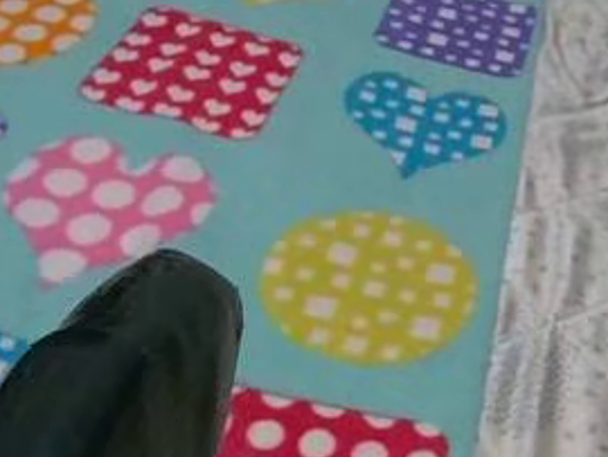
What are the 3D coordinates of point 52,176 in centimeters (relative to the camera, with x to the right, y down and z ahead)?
(-15.9, -3.3, 63.3)

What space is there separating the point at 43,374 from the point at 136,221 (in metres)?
0.541

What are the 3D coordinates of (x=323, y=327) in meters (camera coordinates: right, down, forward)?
(0.012, 0.059, 0.548)

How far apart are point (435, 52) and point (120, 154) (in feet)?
0.954

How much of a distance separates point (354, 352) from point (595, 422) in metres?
0.145

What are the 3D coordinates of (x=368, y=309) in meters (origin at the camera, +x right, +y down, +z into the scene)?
(0.040, 0.050, 0.561)

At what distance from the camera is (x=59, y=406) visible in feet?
0.228

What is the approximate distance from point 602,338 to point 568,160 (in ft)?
0.612

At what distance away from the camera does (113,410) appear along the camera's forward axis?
0.231ft

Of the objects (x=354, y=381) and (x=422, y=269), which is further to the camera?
(x=422, y=269)

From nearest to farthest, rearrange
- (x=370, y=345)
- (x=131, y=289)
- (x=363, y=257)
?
(x=131, y=289)
(x=370, y=345)
(x=363, y=257)

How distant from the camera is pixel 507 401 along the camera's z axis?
1.683 ft

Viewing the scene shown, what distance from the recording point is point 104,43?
0.751 m

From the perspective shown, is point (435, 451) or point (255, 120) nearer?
point (435, 451)

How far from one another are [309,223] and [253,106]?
13.3 centimetres

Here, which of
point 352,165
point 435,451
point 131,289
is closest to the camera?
point 131,289

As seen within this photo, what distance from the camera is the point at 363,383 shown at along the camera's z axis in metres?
0.517

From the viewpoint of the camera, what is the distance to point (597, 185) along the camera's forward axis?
0.676 meters

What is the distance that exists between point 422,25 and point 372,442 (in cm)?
45.1

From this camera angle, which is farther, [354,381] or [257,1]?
[257,1]

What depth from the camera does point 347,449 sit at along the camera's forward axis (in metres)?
0.483

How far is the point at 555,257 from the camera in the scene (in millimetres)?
610

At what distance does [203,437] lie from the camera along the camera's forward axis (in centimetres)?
9.2
